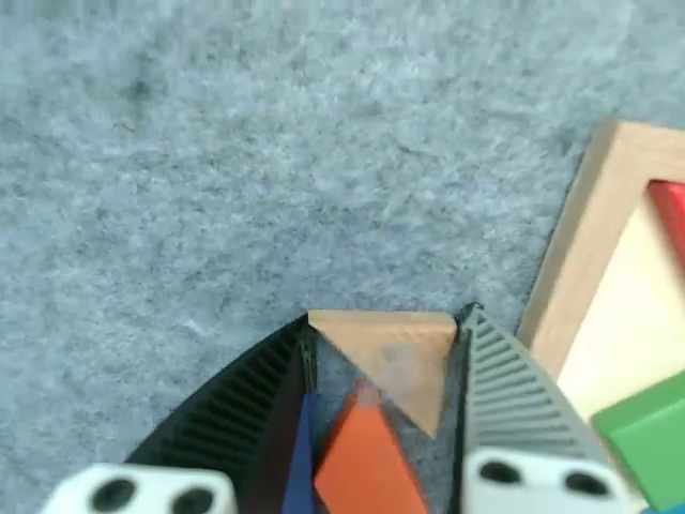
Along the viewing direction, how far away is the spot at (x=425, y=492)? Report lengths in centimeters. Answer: 14.2 cm
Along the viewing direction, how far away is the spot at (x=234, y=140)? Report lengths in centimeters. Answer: 10.2 cm
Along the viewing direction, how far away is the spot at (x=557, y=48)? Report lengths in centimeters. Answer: 9.6 cm
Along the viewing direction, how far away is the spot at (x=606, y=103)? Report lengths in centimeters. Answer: 10.0 cm
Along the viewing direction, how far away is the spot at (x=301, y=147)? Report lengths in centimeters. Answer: 10.3 cm
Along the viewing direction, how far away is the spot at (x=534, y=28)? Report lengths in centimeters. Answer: 9.5 cm
